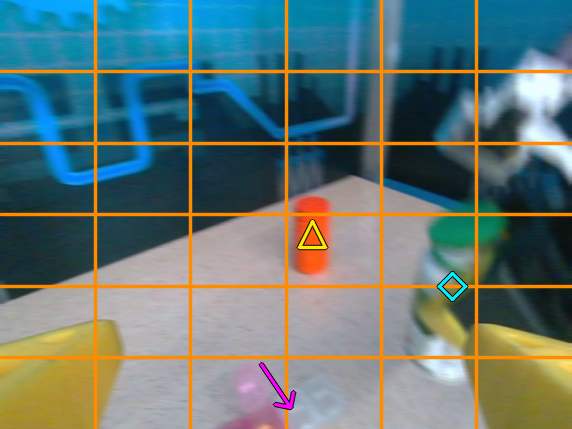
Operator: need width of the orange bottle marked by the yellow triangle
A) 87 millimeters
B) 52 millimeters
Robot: B
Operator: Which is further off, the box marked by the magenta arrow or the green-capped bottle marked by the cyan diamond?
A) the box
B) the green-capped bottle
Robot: A
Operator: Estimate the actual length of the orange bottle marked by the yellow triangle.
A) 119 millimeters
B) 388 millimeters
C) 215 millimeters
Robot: A
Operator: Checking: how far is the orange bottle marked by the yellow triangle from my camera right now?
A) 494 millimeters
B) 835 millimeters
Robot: A
